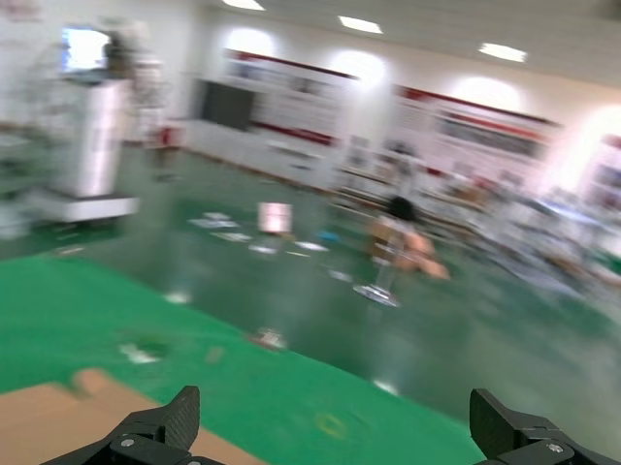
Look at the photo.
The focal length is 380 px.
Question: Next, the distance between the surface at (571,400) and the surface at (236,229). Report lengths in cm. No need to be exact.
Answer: 310

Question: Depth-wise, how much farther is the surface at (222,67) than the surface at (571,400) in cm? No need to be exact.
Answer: 295

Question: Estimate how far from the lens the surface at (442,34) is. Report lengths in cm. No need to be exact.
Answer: 437

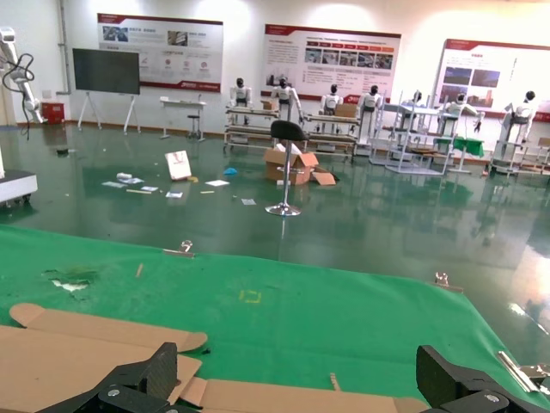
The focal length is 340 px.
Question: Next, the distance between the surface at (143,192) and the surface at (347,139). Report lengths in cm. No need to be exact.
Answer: 332

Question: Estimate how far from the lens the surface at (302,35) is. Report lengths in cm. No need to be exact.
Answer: 534

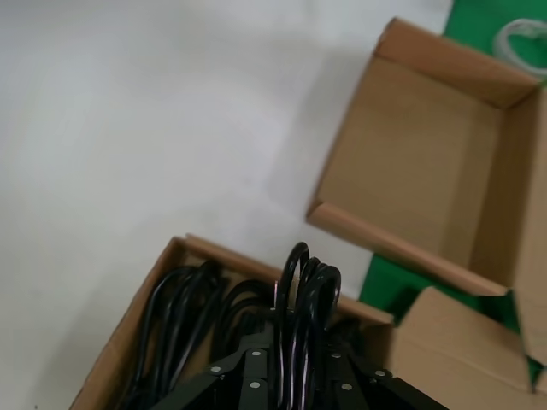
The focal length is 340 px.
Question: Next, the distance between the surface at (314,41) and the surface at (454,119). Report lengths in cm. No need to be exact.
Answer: 19

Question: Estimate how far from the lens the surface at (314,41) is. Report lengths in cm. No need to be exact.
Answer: 40

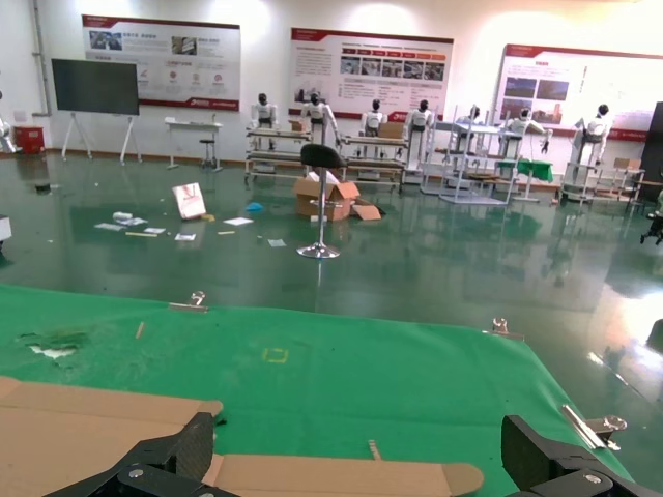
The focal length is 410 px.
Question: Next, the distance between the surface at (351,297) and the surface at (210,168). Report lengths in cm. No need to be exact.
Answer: 423

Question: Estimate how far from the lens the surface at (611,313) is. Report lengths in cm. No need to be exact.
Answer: 257

